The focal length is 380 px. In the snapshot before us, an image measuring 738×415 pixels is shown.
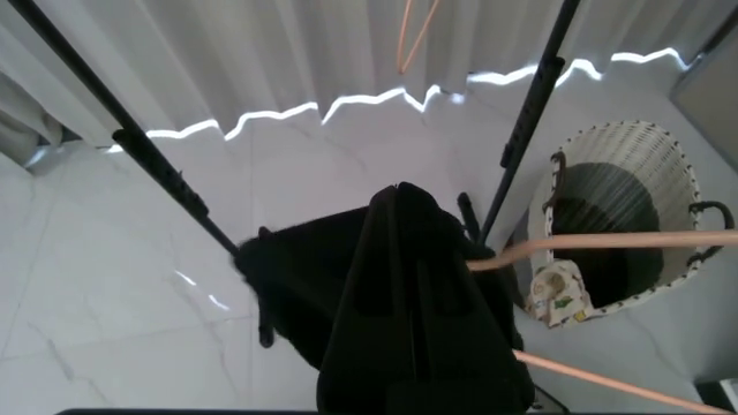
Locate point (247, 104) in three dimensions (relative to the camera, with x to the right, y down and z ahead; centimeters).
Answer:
(-48.9, -43.2, 151.9)

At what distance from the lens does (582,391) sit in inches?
40.79

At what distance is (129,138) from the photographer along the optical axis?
0.612m

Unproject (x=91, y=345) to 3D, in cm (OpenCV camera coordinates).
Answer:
(-86.7, 42.4, 116.2)

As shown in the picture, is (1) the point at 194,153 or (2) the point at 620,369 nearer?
(2) the point at 620,369

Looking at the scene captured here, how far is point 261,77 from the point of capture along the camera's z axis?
4.549 feet

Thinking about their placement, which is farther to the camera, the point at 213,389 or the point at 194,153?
the point at 194,153

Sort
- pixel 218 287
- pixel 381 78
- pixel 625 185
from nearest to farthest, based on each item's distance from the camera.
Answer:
pixel 625 185 < pixel 218 287 < pixel 381 78

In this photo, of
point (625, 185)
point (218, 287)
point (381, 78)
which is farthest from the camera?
point (381, 78)

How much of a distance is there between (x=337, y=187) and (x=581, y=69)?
3.824 feet

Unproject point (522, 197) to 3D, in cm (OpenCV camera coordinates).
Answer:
(56.1, -4.6, 135.0)

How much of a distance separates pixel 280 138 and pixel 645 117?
146.4 centimetres

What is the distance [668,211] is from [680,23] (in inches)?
41.62

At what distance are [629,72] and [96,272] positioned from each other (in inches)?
87.75

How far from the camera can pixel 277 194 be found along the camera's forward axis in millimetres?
1415

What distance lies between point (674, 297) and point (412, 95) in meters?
1.135

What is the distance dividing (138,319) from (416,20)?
4.404ft

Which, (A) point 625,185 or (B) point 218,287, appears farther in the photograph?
(B) point 218,287

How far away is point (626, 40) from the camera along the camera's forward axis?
148.4cm

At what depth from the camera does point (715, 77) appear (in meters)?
1.370

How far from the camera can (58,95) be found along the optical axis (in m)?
1.324

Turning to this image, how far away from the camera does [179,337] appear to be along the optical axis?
116.4 cm

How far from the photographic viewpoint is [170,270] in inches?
50.42
